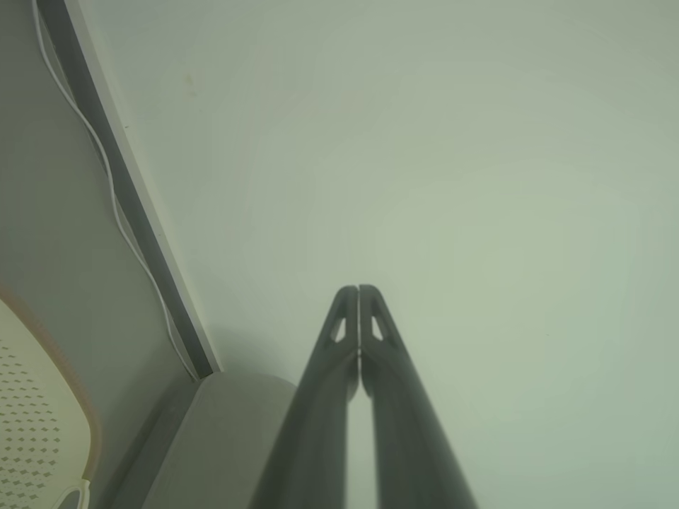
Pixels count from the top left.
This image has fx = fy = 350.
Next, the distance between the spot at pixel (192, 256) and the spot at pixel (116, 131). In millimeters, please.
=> 277 millimeters
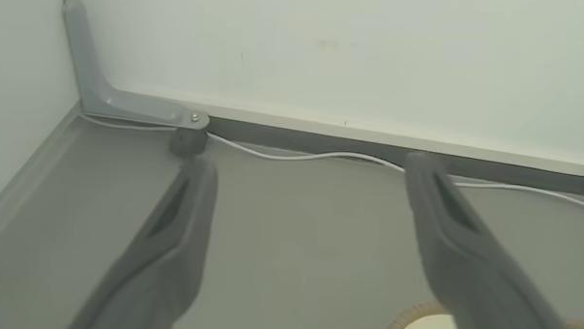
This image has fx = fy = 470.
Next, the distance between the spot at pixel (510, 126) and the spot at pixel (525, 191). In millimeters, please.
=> 140 millimeters
